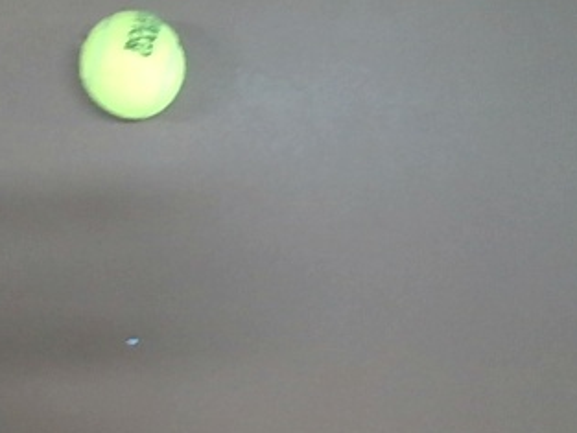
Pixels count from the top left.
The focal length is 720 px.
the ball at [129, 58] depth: 44.5 centimeters
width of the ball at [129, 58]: 6.8 centimeters
